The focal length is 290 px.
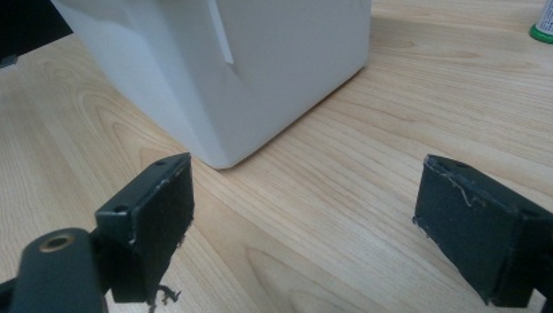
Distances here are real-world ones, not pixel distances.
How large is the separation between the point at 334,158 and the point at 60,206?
18.3cm

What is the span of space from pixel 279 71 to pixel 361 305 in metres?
0.127

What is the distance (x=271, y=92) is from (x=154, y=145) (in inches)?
4.19

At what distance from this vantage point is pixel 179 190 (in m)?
0.087

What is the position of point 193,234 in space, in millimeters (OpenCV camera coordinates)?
(-45, 42, 156)

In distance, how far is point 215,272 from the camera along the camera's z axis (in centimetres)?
13.8

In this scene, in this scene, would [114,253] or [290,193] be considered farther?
[290,193]

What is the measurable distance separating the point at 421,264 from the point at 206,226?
0.349 ft

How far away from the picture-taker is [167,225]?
0.079 m

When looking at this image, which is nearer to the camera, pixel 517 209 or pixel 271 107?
pixel 517 209

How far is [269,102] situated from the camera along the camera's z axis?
17.5cm

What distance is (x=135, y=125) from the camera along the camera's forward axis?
246 millimetres

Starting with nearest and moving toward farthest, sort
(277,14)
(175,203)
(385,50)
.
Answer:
(175,203) < (277,14) < (385,50)

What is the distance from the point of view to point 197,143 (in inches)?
6.66

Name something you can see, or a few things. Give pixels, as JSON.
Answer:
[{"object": "green-based container", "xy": [548, 19]}]

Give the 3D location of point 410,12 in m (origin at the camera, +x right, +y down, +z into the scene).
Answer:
(0.140, -0.149, 0.300)

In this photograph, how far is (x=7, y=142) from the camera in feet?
0.875

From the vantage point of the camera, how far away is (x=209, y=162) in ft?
0.580
